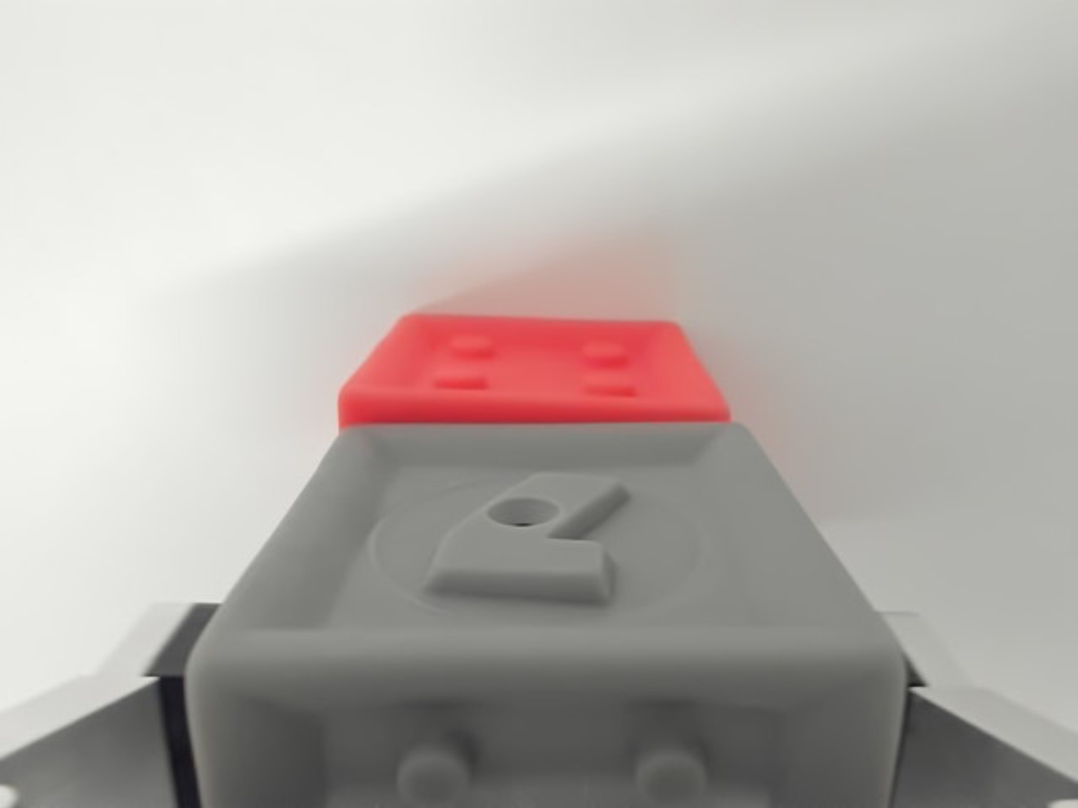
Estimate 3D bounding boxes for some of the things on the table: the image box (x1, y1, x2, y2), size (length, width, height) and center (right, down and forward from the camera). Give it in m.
1. red plastic block: [339, 315, 729, 429]; [0.051, 0.006, 0.051]; [0.000, -0.008, 0.139] m

